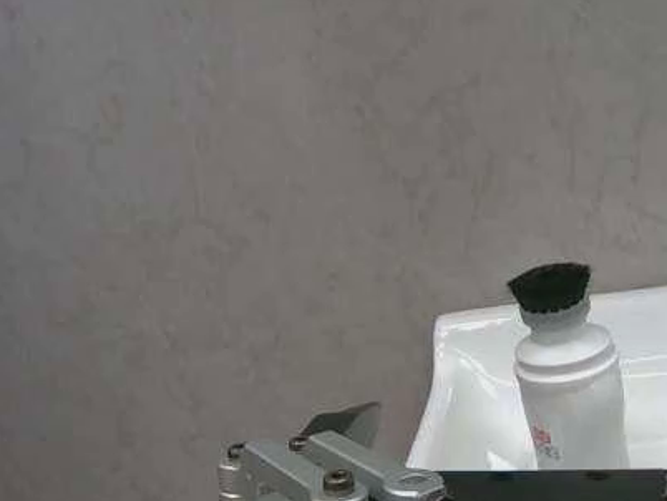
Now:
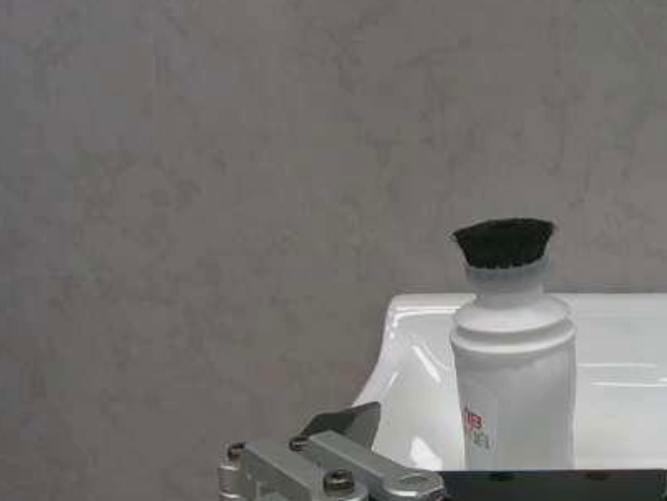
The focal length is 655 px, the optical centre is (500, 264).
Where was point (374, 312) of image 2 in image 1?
[421, 333]
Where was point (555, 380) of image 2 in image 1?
[608, 398]
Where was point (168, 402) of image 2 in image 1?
[243, 434]
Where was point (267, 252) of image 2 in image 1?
[317, 291]
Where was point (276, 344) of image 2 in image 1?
[334, 371]
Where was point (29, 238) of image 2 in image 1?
[99, 303]
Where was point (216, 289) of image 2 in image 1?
[274, 329]
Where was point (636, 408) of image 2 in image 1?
out of view
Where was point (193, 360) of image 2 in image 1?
[261, 395]
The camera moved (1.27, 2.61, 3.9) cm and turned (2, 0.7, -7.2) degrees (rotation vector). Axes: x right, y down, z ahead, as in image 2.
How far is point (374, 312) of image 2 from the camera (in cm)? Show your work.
Match in image 1: (421, 333)
Lens distortion: small
Without the rotation = (421, 333) rotated by (-2, -0.7, 7.2) degrees = (403, 345)
Shift in y = 345 - 312 = 33 px
Pixels from centre = 345 - 264 = 81 px
Depth = (focal length * move down - pixels from centre * move ahead) / shift = (655 * 2.61 - 81 * 3.9) / 33 = (1709.55 - 315.9) / 33 = 1393.65 / 33 = 42.2 cm
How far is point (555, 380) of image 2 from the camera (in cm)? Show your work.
Match in image 1: (608, 398)
Lens distortion: small
Without the rotation = (608, 398) rotated by (-2, -0.7, 7.2) degrees = (581, 434)
Shift in y = 434 - 380 = 54 px
Pixels from centre = 434 - 264 = 170 px
Depth = (focal length * move down - pixels from centre * move ahead) / shift = (655 * 2.61 - 170 * 3.9) / 54 = (1709.55 - 663) / 54 = 1046.55 / 54 = 19.4 cm
